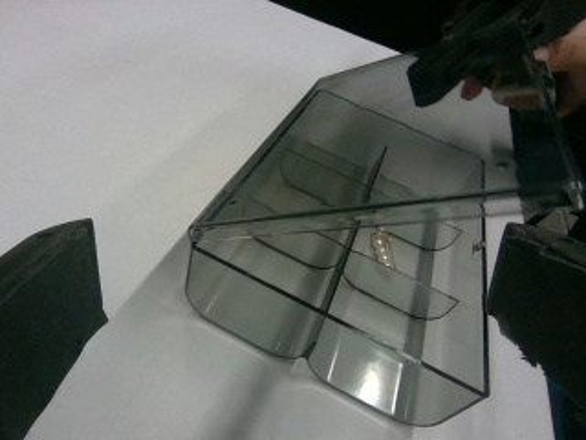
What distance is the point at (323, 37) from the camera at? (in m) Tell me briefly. Around 0.508 m.
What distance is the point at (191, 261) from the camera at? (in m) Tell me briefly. Around 0.159 m.
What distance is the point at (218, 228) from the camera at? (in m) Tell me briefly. Around 0.168 m.
